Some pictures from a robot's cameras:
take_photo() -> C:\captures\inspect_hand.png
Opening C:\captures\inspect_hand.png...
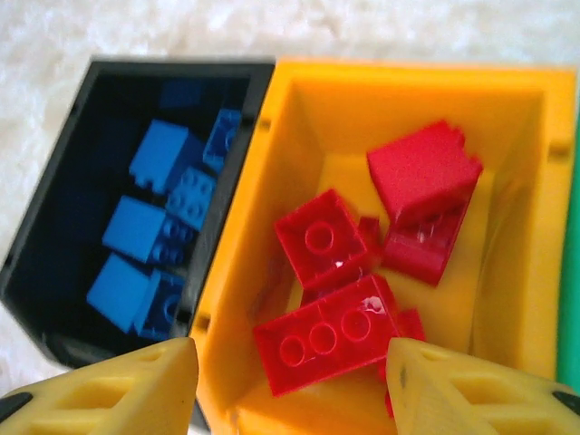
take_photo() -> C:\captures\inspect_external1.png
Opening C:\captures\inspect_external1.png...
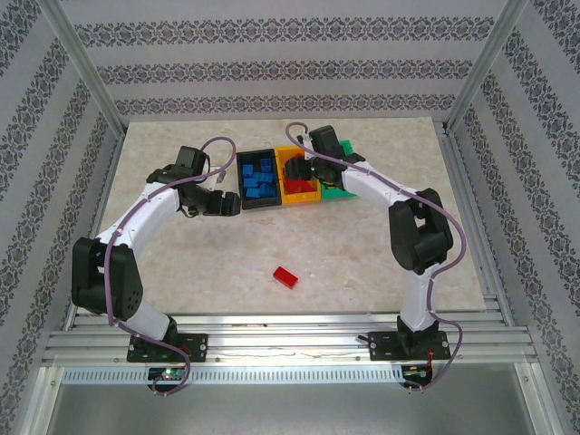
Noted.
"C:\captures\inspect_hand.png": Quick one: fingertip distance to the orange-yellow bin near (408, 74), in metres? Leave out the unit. 0.119
